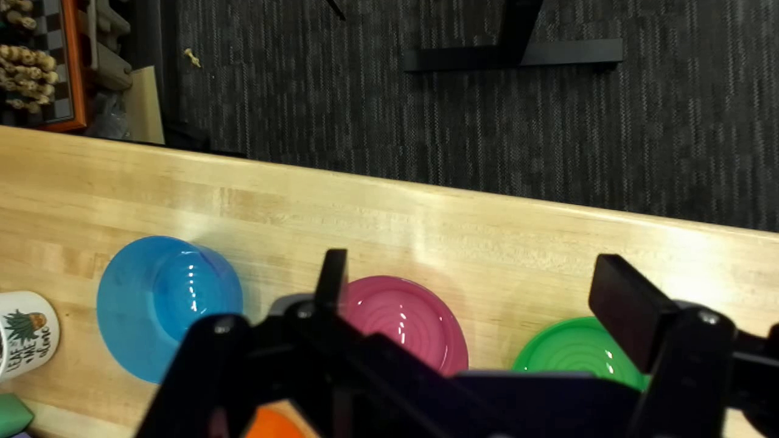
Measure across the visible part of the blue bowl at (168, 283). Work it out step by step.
Actual size ~ 11.9 cm
Opposite edges: (106, 344), (215, 252)
Size in the image = sqrt((215 - 106)**2 + (344 - 252)**2) = 143 px
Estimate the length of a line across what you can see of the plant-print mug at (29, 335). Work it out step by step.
Actual size ~ 7.3 cm
Opposite edges: (29, 291), (29, 370)
Size in the image = 370 - 291 = 79 px
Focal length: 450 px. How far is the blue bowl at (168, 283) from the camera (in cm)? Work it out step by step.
Depth = focal length * actual size / size in the image = 450 * 11.9 / 143 = 37.4 cm
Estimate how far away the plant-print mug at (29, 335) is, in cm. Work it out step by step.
Depth = focal length * actual size / size in the image = 450 * 7.3 / 79 = 41.6 cm
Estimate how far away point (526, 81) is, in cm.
126.1
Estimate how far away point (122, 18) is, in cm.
123.2
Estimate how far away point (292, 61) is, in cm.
139.7
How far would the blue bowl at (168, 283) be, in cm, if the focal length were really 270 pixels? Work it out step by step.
Depth = focal length * actual size / size in the image = 270 * 11.9 / 143 = 22.5 cm
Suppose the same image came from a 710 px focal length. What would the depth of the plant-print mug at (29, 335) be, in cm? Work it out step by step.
Depth = focal length * actual size / size in the image = 710 * 7.3 / 79 = 65.6 cm
